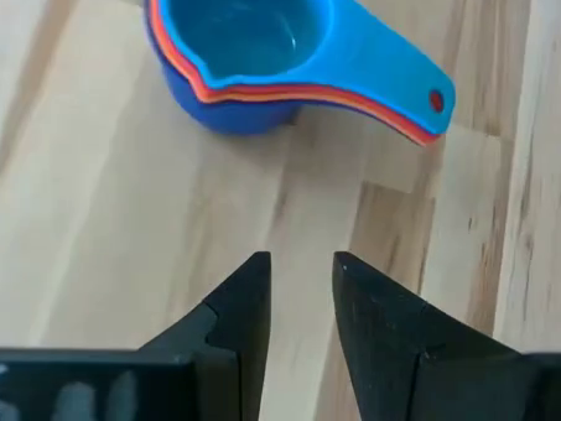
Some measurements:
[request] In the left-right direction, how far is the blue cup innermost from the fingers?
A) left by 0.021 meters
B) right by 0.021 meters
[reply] A)
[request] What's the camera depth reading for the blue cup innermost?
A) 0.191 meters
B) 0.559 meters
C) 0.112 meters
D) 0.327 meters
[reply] A)
